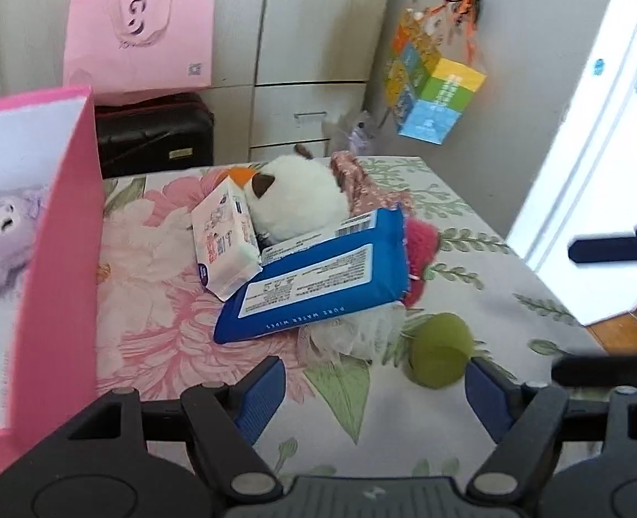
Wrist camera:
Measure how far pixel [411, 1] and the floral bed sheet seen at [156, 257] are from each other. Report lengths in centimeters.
94.6
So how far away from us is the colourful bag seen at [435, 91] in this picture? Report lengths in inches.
28.4
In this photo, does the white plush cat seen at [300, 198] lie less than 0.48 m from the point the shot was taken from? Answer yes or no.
Yes
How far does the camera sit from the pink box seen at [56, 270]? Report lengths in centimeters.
17.4
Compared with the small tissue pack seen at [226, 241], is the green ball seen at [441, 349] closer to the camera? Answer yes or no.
Yes
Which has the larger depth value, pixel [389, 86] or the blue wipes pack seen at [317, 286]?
pixel [389, 86]
